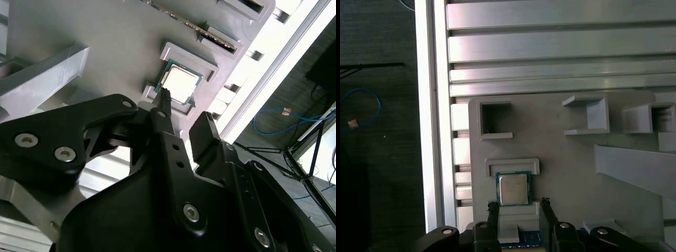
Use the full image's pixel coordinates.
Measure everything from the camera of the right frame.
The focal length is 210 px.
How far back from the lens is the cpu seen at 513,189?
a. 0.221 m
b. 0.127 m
a

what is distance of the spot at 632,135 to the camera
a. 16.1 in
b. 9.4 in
b

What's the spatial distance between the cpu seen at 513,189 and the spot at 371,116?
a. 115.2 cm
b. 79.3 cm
a

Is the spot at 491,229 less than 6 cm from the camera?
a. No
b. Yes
a

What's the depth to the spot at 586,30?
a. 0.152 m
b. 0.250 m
b

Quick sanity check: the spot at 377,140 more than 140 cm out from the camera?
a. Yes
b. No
b

